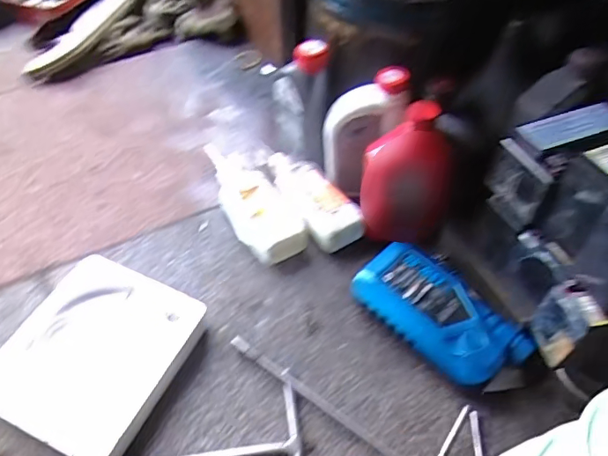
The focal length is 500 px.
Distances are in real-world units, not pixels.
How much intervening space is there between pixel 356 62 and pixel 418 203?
229 millimetres

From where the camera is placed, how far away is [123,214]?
0.840 m

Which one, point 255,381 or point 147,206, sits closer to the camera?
point 255,381

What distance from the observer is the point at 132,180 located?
0.901 metres

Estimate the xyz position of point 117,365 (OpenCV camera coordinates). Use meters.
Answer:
(-0.242, 0.179, 0.647)

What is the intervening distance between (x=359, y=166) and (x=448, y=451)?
441mm

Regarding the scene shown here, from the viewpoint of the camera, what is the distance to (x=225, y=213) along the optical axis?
2.767ft

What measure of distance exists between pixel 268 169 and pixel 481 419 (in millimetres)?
516

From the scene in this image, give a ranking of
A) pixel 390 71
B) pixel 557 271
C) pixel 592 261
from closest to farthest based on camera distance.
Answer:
pixel 592 261
pixel 557 271
pixel 390 71

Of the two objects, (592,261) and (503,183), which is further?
(503,183)

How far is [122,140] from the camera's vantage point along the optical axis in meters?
0.974

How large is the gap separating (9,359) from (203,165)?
0.430m

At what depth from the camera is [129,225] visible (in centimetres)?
84.4

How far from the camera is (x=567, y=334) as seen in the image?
57.0 cm

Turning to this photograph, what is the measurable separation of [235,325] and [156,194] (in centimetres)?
30.0

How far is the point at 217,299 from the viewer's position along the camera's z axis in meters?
0.747

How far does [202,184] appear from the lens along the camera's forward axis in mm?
881

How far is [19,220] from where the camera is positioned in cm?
86.2

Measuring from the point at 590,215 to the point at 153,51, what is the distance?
1062 millimetres

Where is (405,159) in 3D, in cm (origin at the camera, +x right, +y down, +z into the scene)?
(14.1, -9.5, 69.1)

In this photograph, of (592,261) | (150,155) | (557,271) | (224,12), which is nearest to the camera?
(592,261)

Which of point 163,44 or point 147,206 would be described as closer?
point 147,206

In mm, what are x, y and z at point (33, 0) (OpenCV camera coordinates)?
(-764, -643, 1406)
